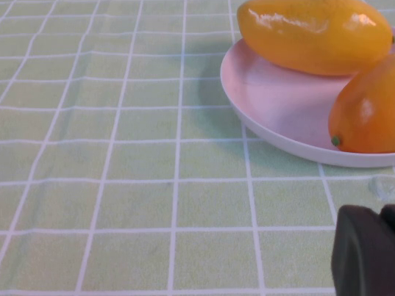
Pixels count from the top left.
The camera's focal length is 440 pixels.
Question: Is the spot at pixel column 177, row 186 nearer to the camera than the mangoes near column 315, row 33, or the other way round?
Answer: The spot at pixel column 177, row 186 is in front.

Question: What is the distance between the camera and the pink plate near column 278, row 109, in cm?
Answer: Looks like 34.2 cm.

Question: Next, the distance between the mangoes near column 315, row 33 and the pink plate near column 278, row 109. (in cm)
Answer: 6.3 cm

